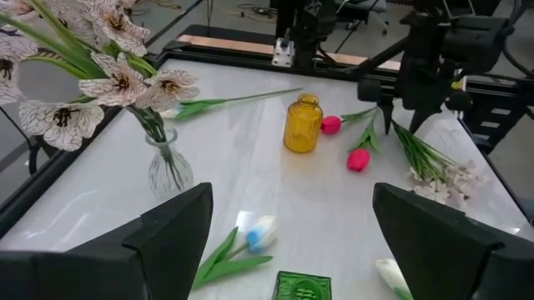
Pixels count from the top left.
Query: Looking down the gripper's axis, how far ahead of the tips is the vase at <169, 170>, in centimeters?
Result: 22.8 centimeters.
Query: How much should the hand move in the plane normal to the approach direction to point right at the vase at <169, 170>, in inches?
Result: 5.6 inches to the left, then 3.4 inches down.
